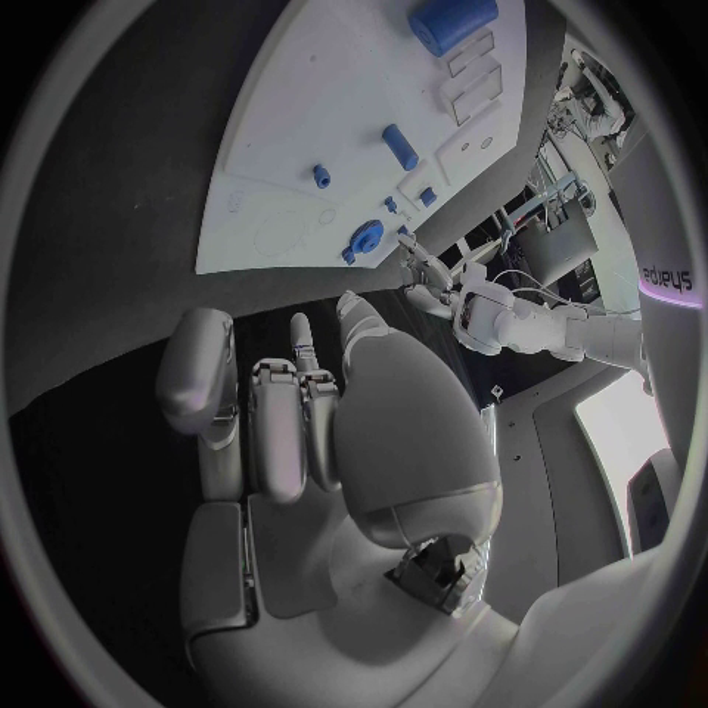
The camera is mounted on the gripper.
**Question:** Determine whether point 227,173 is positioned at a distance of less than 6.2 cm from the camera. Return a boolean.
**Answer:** False

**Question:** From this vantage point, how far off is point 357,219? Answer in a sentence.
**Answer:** The distance between the camera and point 357,219 comes out to 26.2 cm.

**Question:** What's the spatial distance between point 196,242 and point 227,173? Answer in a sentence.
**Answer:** The distance of point 196,242 from point 227,173 is about 8.1 cm.

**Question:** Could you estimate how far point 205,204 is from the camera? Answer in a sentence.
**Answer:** The z-distance from the camera to point 205,204 is 12.1 cm.

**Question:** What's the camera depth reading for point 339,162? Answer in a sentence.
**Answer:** Point 339,162 has a depth from the camera of 14.7 cm.

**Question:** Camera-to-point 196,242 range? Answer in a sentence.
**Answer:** The distance between the camera and point 196,242 comes out to 14.7 cm.

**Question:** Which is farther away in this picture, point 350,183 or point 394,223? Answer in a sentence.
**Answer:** Of the pair point 350,183 and point 394,223, the one farther out is point 394,223.

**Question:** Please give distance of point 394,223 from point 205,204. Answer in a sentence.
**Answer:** Point 205,204 lies at a distance from point 394,223 of about 29.8 cm.

